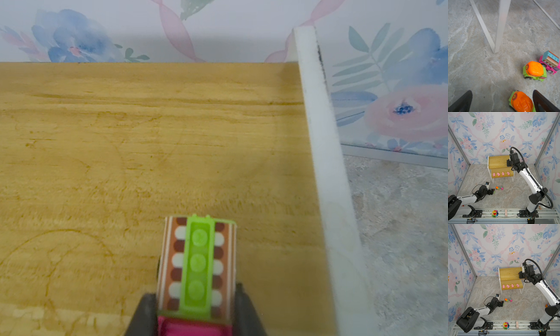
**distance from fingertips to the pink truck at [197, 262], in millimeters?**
14mm

